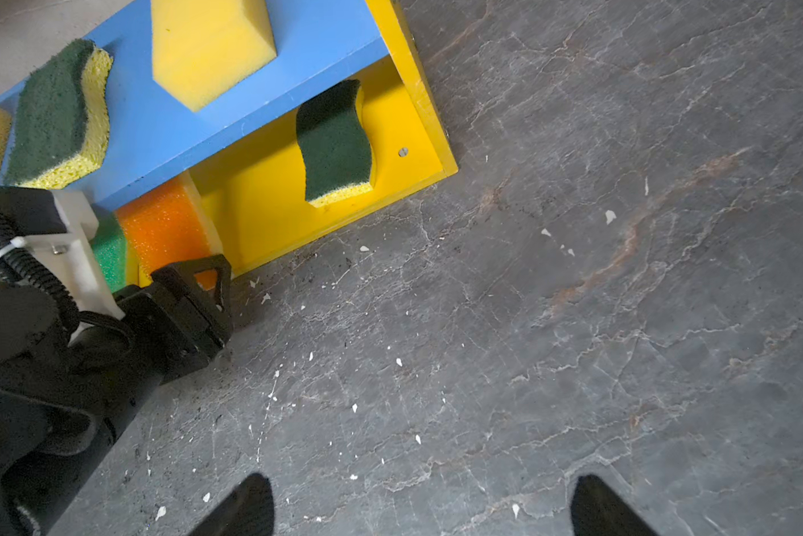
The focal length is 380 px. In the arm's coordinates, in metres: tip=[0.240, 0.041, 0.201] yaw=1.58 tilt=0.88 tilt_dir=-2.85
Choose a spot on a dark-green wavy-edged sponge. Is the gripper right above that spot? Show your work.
Dark-green wavy-edged sponge: at (330, 135)
Going straight down, the gripper lands at: (509, 451)
Error right in the image ≈ -0.140 m
Error up in the image ≈ 0.259 m
Image right, in the arm's axes = (cos(yaw), sin(yaw)) = (cos(1.58), sin(1.58)) = (-0.009, 1.000)
Image up, in the arm's axes = (-sin(yaw), cos(yaw)) = (-1.000, -0.009)
Move = error right * image right + error up * image up = -0.140 * (-0.009, 1.000) + 0.259 * (-1.000, -0.009) = (-0.258, -0.142) m
New position = tip + move = (0.240, 0.041) + (-0.258, -0.142) = (-0.018, -0.101) m
Length of the move = sqrt((-0.258)^2 + (-0.142)^2) = 0.294 m
Lined up (within 0.02 m)? 0.294 >= 0.02, so no
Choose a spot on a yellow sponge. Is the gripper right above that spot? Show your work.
Yellow sponge: at (213, 42)
Going straight down, the gripper lands at: (509, 451)
Error right in the image ≈ -0.135 m
Error up in the image ≈ 0.217 m
Image right, in the arm's axes = (cos(yaw), sin(yaw)) = (cos(1.58), sin(1.58)) = (-0.009, 1.000)
Image up, in the arm's axes = (-sin(yaw), cos(yaw)) = (-1.000, -0.009)
Move = error right * image right + error up * image up = -0.135 * (-0.009, 1.000) + 0.217 * (-1.000, -0.009) = (-0.216, -0.137) m
New position = tip + move = (0.240, 0.041) + (-0.216, -0.137) = (0.024, -0.096) m
Length of the move = sqrt((-0.216)^2 + (-0.137)^2) = 0.256 m
Lined up (within 0.02 m)? 0.256 >= 0.02, so no
